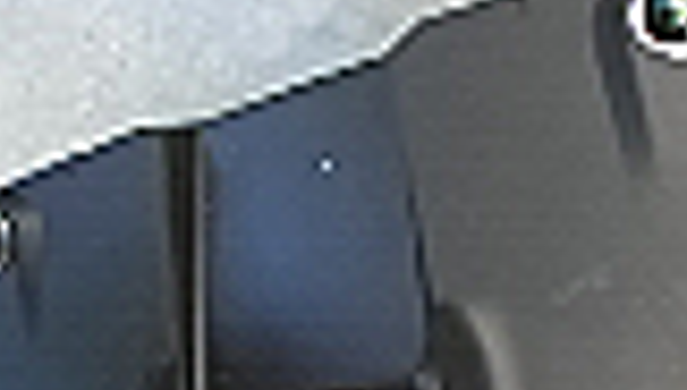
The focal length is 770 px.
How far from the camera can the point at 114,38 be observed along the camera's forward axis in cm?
93.7

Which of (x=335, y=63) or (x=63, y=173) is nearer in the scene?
(x=63, y=173)

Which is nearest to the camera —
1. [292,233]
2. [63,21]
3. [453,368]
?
[453,368]

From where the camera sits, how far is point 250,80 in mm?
852

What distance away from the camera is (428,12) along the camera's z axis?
0.781m

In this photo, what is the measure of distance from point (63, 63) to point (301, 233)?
55.0 centimetres

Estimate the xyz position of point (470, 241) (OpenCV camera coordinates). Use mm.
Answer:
(80, 30, 477)

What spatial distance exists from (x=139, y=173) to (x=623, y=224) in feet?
1.197

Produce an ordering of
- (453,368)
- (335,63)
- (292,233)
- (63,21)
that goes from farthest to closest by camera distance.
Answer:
(63,21) > (335,63) > (292,233) > (453,368)

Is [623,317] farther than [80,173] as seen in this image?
No

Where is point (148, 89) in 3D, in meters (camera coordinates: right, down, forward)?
(-0.226, -0.122, 0.906)

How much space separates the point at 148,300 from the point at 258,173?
130 mm

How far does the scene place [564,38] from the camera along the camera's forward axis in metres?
0.467

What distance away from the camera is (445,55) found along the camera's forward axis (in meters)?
0.512

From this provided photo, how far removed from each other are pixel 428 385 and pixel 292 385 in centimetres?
14.5

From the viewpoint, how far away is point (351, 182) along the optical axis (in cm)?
52.6

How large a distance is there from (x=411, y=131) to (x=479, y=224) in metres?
0.073

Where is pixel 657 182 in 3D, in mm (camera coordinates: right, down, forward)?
(183, -7, 445)

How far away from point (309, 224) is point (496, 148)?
0.148 meters

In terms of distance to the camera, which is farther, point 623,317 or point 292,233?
point 292,233

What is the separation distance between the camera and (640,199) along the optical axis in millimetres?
446

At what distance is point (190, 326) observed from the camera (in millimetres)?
570

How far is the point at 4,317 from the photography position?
62.6 cm
